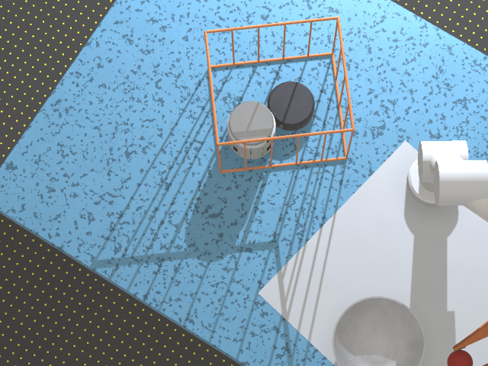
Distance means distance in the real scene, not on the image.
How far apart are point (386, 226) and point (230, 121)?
33.4cm

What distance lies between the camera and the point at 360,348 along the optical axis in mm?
2326

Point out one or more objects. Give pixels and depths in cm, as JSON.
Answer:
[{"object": "jar", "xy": [251, 127], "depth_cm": 233.0}]

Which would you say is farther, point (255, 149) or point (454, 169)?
point (255, 149)

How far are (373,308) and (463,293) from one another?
0.541ft

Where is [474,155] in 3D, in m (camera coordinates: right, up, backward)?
(0.414, 0.049, -2.413)

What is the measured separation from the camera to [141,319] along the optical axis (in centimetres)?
298.7

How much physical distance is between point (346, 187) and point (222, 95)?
28.2cm

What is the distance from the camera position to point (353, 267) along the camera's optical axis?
7.761 ft

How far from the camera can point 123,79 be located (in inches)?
96.68

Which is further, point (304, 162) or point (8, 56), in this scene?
point (8, 56)

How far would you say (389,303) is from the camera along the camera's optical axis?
231.5cm

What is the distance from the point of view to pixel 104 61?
2.465m

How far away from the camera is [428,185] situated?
91.78 inches

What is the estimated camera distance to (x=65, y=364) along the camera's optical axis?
2964mm

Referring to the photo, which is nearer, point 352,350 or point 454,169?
point 454,169

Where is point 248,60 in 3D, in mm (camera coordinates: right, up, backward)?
(9, 224, -2462)

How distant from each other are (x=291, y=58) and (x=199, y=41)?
0.173m
